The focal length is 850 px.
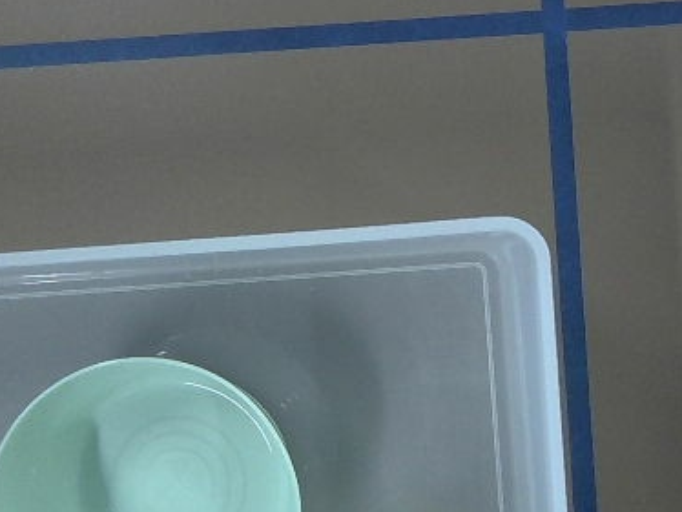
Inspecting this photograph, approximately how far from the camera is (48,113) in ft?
1.248

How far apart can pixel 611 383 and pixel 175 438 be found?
0.611 feet

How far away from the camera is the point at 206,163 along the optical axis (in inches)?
14.65

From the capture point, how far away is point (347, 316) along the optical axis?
363 millimetres

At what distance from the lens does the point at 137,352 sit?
1.230 feet

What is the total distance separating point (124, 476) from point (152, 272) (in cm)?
8.7

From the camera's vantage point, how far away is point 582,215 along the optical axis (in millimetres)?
352

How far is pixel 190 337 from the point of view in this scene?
1.220 feet

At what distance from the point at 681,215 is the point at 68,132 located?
0.871 feet

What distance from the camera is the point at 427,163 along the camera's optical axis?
1.182ft

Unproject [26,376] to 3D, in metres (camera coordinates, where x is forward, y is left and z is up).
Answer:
(0.381, 0.134, -0.051)

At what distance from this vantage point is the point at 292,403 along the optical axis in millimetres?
367

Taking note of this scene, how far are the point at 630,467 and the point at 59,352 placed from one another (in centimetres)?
24.8

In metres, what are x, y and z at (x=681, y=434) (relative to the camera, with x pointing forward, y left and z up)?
(0.348, -0.143, -0.076)

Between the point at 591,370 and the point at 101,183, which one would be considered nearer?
the point at 591,370

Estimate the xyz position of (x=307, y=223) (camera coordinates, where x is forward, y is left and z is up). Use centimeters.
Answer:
(36.7, 1.4, 1.4)

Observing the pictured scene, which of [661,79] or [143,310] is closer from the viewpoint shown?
[661,79]

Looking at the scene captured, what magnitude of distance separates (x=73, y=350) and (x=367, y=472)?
136 millimetres

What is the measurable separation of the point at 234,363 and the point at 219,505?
0.060 metres

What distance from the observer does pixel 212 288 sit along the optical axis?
1.216 ft

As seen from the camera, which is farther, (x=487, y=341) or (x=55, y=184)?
(x=55, y=184)
